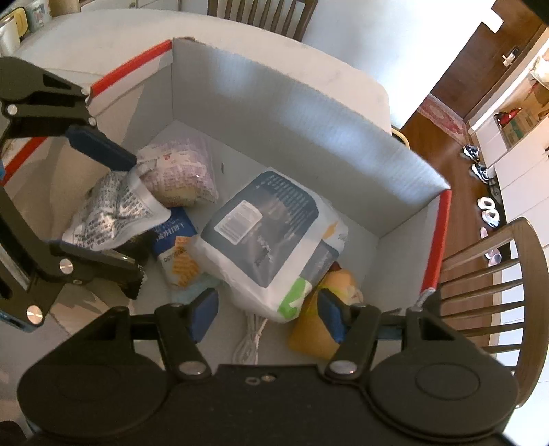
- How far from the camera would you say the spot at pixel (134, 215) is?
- 14.6 cm
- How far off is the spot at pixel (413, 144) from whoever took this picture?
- 155.3 cm
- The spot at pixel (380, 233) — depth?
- 24.7 cm
